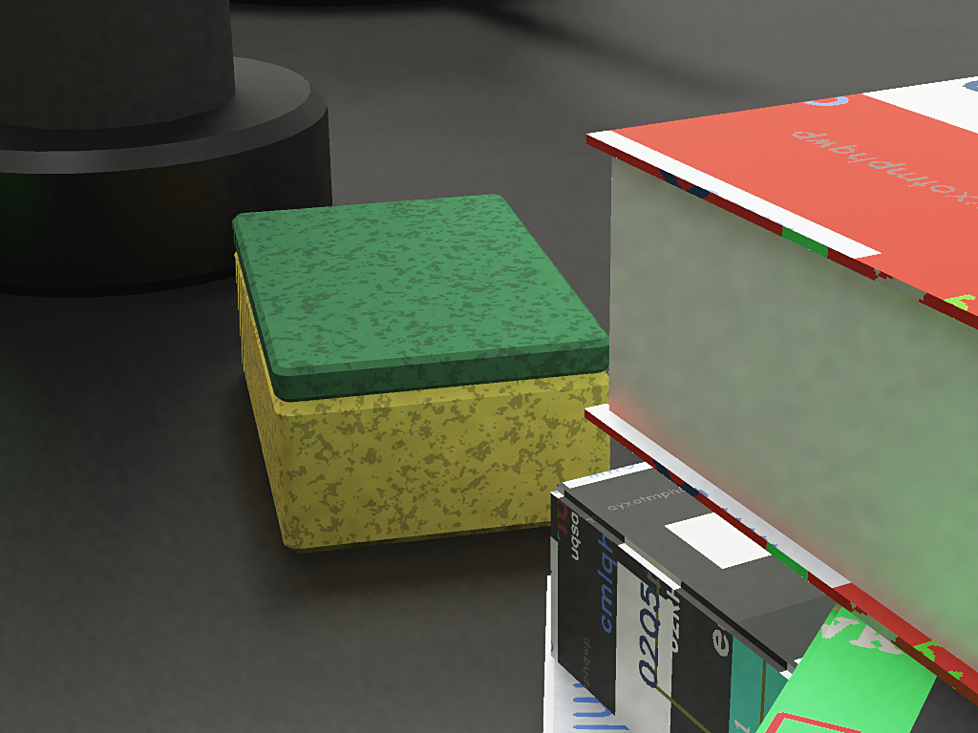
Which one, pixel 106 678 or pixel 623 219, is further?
pixel 106 678

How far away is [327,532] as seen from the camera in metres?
0.298

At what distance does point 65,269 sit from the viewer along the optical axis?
412mm

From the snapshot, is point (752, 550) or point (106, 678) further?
point (106, 678)

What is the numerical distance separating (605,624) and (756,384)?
0.084m

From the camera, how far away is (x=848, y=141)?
171mm

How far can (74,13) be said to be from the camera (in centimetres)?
41.3

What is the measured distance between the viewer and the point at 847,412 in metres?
0.147

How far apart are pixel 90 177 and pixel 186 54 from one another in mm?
43

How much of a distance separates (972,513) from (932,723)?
16 mm

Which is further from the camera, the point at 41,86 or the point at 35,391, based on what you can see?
the point at 41,86

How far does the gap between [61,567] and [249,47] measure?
0.399m

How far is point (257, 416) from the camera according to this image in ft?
1.114

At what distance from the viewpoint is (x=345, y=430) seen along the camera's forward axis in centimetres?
29.2

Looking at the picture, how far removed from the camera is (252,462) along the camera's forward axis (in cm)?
33.4

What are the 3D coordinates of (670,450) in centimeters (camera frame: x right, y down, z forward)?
(1.8, 0.8, 17.5)

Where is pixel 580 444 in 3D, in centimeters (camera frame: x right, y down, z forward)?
(1.5, 1.3, 30.2)
